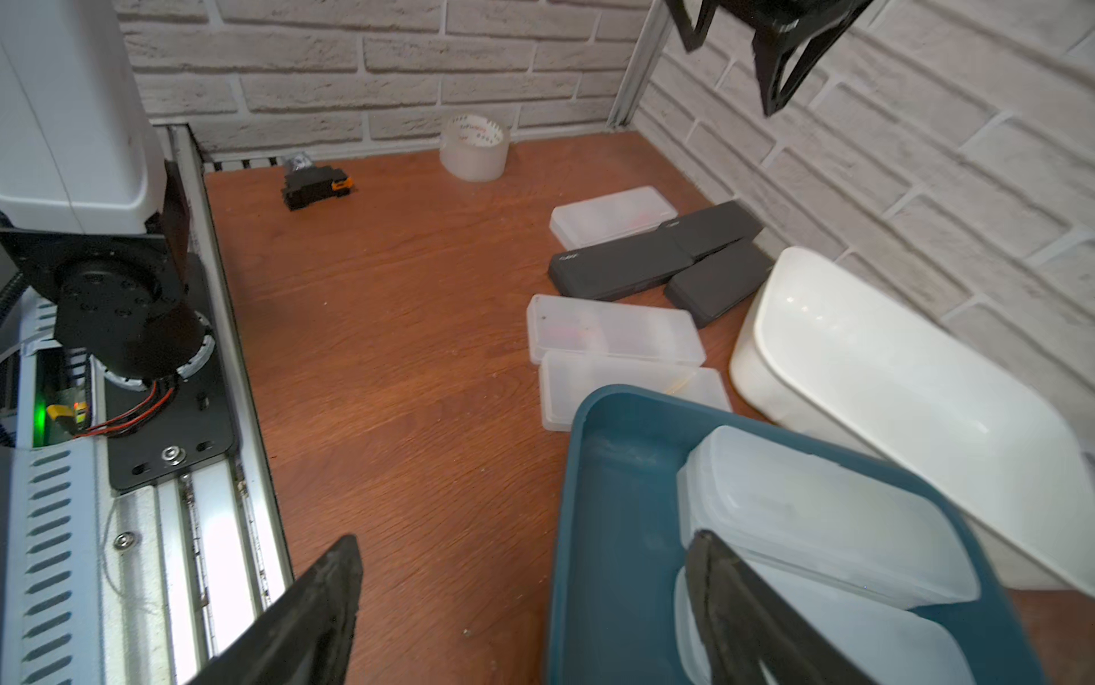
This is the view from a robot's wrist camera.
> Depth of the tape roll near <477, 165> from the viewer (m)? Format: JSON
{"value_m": 0.528}
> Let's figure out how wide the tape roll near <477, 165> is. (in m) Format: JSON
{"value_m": 0.089}
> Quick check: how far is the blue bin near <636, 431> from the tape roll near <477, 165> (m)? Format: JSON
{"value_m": 0.388}
